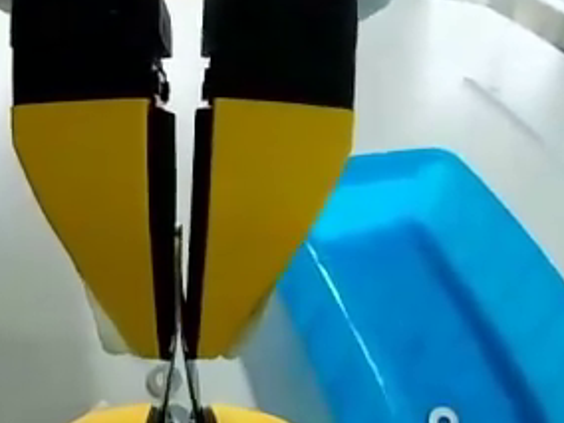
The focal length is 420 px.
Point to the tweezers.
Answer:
(175,396)

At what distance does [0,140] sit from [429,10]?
800mm

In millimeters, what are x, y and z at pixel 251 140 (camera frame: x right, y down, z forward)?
(-4, -10, 59)

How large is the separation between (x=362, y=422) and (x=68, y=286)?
149mm

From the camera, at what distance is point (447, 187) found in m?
0.231

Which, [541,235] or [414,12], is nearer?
[541,235]

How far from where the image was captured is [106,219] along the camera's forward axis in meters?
0.059

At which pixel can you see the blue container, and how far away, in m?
[457,326], 0.203 m

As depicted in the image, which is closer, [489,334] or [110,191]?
[110,191]

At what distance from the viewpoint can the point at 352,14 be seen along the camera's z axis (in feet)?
0.191

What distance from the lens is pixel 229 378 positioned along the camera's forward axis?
167 millimetres

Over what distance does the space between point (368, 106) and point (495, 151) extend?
12.8cm

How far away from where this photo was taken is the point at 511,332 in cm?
19.1

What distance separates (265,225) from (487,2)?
3.243m

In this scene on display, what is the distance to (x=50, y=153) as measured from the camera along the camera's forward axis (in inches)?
2.09

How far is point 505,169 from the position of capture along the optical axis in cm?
33.3

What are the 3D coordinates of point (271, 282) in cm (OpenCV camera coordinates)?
(-0.2, 1.2, 6.8)

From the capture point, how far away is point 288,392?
0.547 ft
